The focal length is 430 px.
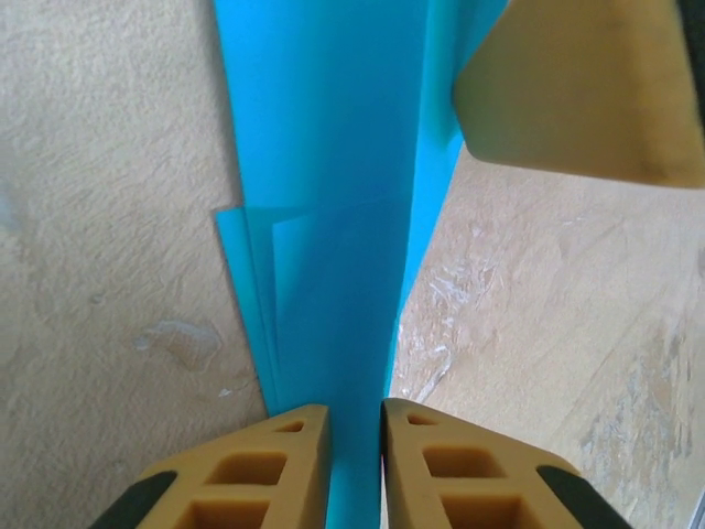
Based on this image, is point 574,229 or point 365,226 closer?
point 365,226

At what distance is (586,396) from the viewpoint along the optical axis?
16.5 centimetres

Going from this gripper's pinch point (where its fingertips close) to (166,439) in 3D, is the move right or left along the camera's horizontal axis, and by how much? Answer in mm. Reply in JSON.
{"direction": "left", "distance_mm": 34}

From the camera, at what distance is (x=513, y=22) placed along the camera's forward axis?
6.0cm

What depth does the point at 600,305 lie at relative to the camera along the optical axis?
16.8 cm

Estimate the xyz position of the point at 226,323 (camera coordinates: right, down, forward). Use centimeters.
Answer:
(-2.3, 1.2, 8.2)

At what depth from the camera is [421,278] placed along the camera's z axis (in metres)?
0.11

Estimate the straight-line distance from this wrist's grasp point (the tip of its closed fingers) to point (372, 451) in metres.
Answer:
0.009

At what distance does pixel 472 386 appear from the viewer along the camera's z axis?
0.411 ft

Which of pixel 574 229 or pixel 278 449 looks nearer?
pixel 278 449

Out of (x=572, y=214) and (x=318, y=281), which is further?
(x=572, y=214)

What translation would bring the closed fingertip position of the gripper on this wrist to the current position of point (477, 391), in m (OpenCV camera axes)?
(0.037, 0.004, 0.033)

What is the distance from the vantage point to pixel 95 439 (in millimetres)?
70

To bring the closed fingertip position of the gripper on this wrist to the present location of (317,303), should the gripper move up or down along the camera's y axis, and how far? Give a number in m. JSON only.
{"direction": "up", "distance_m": 0.026}

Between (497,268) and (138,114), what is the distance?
10.3 cm

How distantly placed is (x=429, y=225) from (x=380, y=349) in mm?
34

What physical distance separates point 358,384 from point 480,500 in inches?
1.55

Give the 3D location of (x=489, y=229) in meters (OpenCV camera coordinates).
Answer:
(0.042, -0.009, 0.126)

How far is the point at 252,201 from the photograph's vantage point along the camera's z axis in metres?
0.08

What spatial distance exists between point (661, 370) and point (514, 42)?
0.698 ft

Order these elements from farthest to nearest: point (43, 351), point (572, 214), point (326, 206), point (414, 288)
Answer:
point (572, 214)
point (414, 288)
point (326, 206)
point (43, 351)

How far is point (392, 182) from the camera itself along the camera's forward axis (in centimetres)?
9.4

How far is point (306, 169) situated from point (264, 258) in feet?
0.07

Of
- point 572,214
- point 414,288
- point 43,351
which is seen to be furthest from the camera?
point 572,214

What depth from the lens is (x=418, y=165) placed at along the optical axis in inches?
3.87

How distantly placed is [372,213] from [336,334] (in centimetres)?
2.7

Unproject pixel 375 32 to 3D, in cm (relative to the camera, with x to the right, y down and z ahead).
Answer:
(0.6, -4.9, 9.1)
